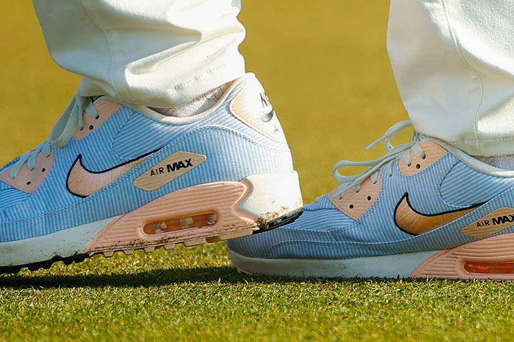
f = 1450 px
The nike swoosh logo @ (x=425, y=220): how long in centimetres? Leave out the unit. 6.9
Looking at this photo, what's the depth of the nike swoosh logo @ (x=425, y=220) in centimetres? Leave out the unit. 108.7
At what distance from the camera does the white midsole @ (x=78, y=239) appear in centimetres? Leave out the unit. 105.7
